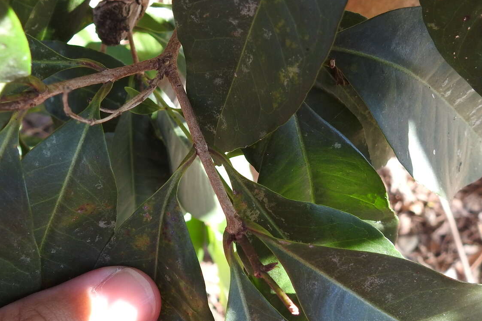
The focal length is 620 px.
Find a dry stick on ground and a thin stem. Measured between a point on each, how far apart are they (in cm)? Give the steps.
Dry stick on ground: pixel (458, 240), depth ~ 45.3 cm
Thin stem: pixel (91, 80), depth ~ 16.0 cm
Offset in the image plane ~ 22.9 cm
Depth offset = 45.3 - 16.0 = 29.3 cm
Total distance = sqrt(offset in the image plane**2 + depth offset**2) = sqrt(22.9**2 + 29.3**2) = 37.2 cm
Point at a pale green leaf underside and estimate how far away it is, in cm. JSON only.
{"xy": [421, 99], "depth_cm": 18.7}
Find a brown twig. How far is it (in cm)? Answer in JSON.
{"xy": [203, 147], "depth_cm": 16.6}
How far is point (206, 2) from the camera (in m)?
0.139
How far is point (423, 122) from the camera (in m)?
0.189
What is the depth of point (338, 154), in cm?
19.5
